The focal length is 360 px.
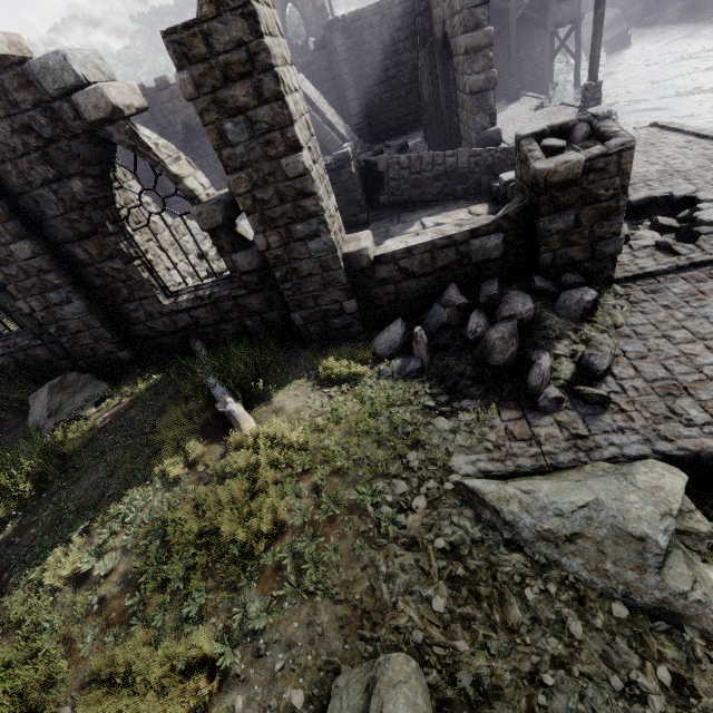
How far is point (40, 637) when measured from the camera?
4.03m

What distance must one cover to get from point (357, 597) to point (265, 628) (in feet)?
3.12

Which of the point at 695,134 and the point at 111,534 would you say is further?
the point at 695,134

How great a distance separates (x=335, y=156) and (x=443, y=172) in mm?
3185

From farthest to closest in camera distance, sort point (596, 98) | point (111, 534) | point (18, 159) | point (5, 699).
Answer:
point (596, 98), point (18, 159), point (111, 534), point (5, 699)

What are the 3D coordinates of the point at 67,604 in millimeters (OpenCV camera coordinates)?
(-3370, 2890, 4156)

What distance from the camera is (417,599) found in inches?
138

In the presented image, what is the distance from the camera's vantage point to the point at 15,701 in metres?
3.53

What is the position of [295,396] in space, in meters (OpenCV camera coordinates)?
(-1.07, 0.70, 6.29)

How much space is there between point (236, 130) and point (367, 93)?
64.4 feet

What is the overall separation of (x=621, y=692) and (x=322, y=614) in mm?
2540

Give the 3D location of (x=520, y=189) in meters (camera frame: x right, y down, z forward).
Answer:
(3.00, -3.04, 6.51)

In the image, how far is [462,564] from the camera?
3.70 metres

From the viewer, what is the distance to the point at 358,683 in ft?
9.32

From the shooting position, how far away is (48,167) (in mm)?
5973

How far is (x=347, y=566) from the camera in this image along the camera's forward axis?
151 inches

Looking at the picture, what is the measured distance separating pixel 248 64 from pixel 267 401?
4.94 meters

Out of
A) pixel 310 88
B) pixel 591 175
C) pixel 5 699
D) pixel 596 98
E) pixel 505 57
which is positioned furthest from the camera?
pixel 505 57

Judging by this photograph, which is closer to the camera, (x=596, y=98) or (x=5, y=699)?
(x=5, y=699)

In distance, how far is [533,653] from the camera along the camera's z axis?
10.1 ft

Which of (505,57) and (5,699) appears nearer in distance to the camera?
(5,699)

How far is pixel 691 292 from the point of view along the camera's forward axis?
595 cm

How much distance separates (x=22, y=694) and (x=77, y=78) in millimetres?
7652
